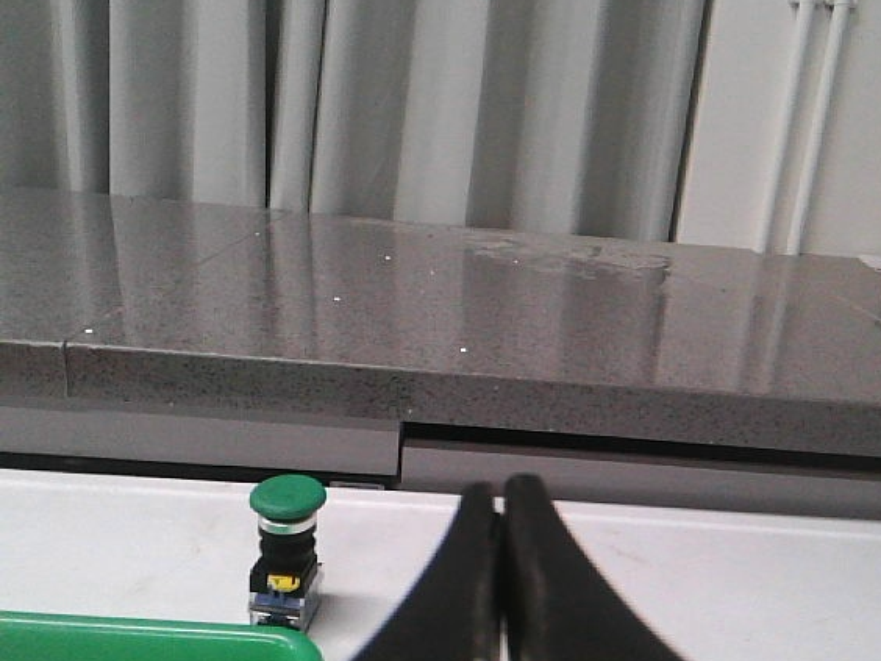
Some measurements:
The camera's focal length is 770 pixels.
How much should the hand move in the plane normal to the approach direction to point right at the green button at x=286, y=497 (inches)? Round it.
Left: 4 inches, down: 6 inches.
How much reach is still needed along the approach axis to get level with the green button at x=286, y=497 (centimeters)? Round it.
24 centimeters.
